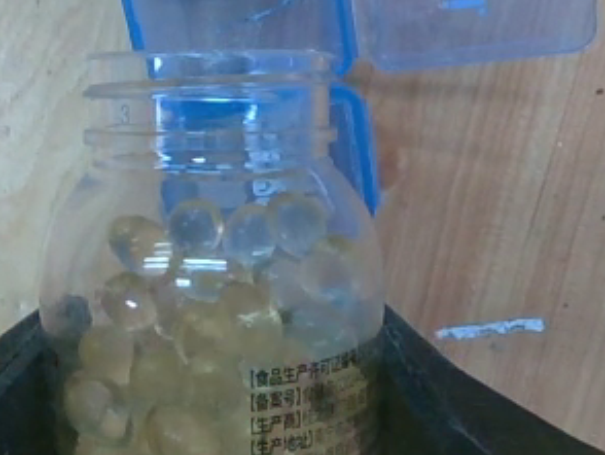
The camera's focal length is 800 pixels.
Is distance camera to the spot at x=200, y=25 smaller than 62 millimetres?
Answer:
nope
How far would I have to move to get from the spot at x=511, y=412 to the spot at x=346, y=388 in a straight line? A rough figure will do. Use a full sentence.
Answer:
In the real scene, the spot at x=511, y=412 and the spot at x=346, y=388 are separated by 23 millimetres, point to point.
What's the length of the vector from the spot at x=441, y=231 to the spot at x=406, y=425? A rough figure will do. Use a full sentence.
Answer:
The actual distance between the spot at x=441, y=231 and the spot at x=406, y=425 is close to 85 millimetres.
